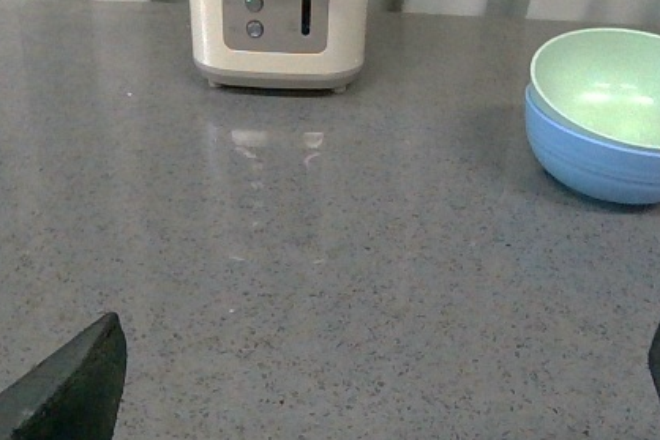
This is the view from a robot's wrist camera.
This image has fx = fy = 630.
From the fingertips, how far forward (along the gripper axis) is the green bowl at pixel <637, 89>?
36 centimetres more.

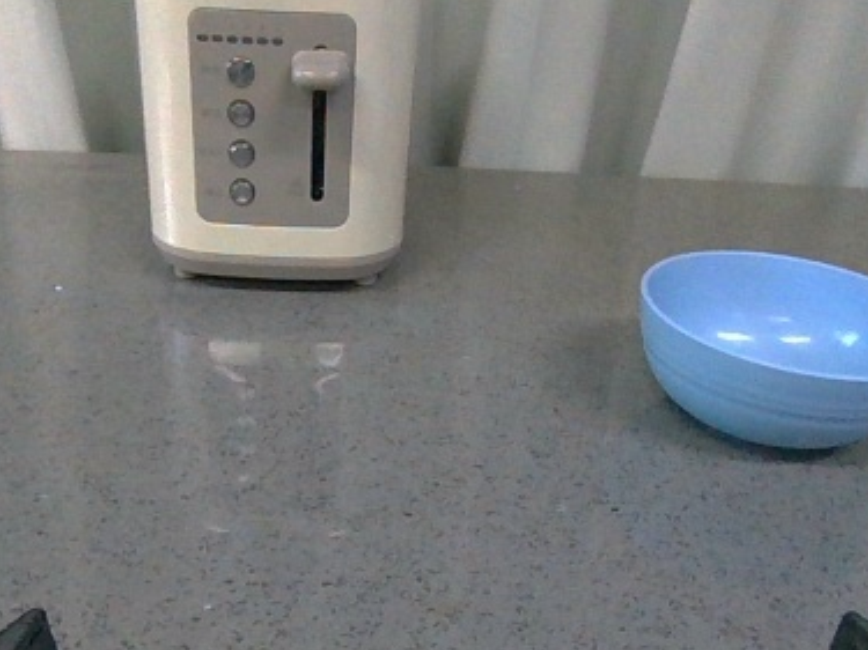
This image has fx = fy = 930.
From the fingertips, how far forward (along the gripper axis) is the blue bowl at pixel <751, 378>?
26 centimetres more.

